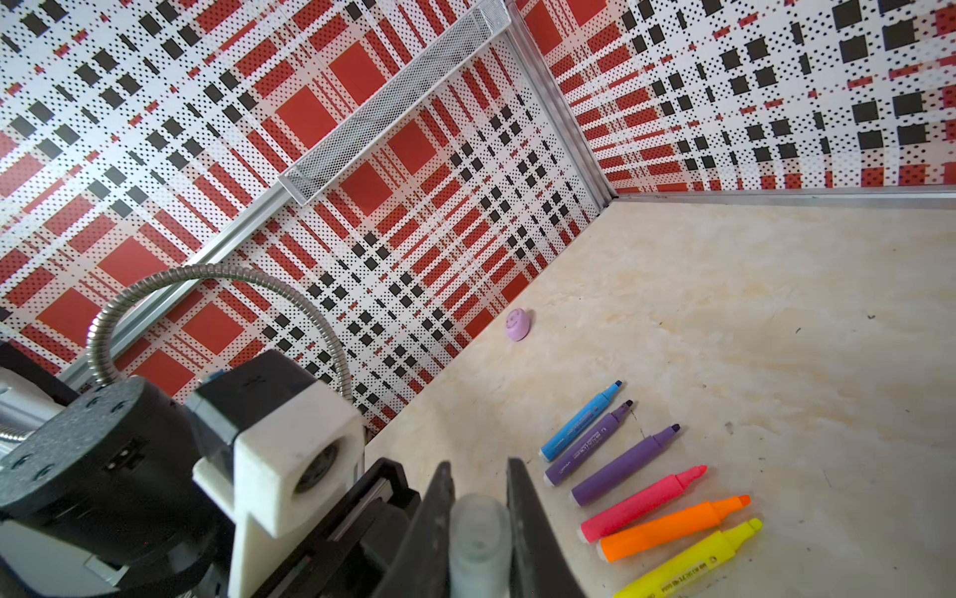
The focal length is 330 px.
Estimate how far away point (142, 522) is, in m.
0.14
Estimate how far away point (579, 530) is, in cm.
31.1
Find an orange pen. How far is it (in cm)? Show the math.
Pixel: (705, 516)
Opposite edges: (598, 552), (750, 500)
Size in the image = √((750 - 598)² + (552 - 500)²) = 161 px
Physical size ≈ 12.3 cm
Depth = focal length · physical size / size in the image = 330 · 12.3 / 161 = 25.2 cm
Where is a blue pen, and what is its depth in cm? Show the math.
Pixel: (599, 403)
Opposite edges: (543, 458), (620, 381)
Size in the image = √((620 - 543)² + (458 - 381)²) = 109 px
Physical size ≈ 12.2 cm
Depth = focal length · physical size / size in the image = 330 · 12.2 / 109 = 36.9 cm
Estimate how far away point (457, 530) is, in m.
0.07
